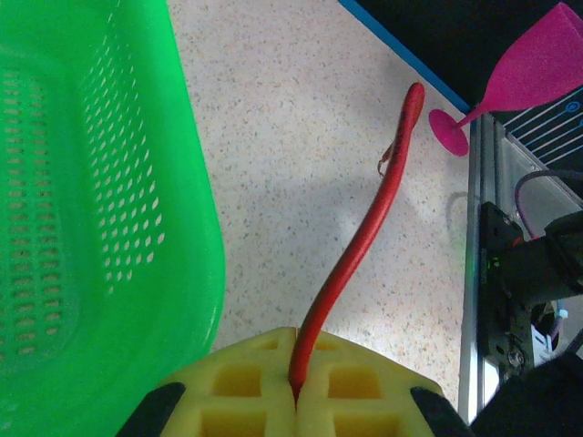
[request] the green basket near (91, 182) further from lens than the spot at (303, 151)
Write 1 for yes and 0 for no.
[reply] 0
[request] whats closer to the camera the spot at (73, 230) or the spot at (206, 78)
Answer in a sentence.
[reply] It looks like the spot at (73, 230) is nearer.
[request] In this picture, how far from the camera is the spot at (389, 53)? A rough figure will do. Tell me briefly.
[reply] Around 49 centimetres.
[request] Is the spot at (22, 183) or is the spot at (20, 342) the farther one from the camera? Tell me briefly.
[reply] Probably the spot at (22, 183).
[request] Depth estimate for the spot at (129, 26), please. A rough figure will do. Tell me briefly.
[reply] Looks like 16 centimetres.
